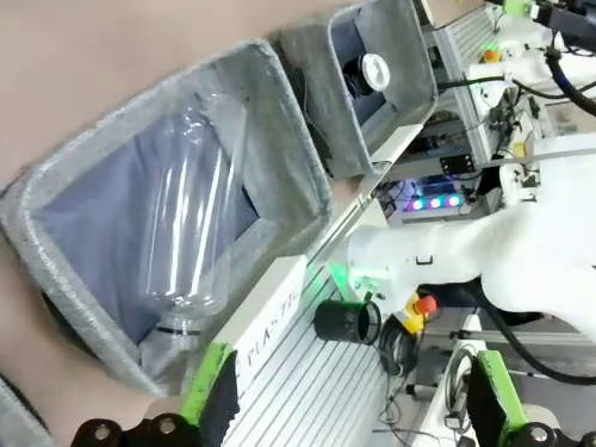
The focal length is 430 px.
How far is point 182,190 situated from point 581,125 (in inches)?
93.79

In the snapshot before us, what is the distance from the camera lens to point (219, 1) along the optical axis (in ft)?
1.603

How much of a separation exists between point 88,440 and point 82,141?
0.220 meters

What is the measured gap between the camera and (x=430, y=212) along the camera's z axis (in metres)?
2.415

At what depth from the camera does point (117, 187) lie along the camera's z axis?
1.243ft

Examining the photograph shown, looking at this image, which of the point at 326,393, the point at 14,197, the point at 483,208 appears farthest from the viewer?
the point at 483,208

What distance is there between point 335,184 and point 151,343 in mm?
348

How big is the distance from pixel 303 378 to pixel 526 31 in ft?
7.507

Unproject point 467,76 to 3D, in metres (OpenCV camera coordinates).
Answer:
(0.682, -0.608, 1.605)

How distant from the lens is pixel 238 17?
51.3cm

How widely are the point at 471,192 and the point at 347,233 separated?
5.411 feet

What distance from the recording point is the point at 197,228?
44.6cm

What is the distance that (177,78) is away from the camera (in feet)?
1.043

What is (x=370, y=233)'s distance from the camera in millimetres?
873

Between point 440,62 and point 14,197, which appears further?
point 440,62

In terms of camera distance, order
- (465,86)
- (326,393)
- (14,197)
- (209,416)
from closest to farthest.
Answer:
(209,416)
(14,197)
(326,393)
(465,86)

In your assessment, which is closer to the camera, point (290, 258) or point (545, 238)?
point (290, 258)

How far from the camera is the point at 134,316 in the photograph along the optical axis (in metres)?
0.381

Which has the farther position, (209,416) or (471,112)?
(471,112)

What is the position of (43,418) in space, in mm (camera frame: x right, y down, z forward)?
(-225, 164, 303)

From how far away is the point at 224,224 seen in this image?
0.474 meters

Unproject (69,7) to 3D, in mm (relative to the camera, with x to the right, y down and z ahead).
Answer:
(-225, -213, 346)

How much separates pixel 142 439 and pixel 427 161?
201.3 centimetres
